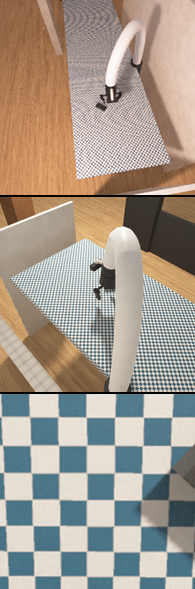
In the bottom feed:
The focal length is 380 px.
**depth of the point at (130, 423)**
Somewhere near 0.136 meters.

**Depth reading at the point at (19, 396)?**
I'd say 0.134 meters.

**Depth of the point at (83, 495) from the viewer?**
Estimated at 0.142 meters.

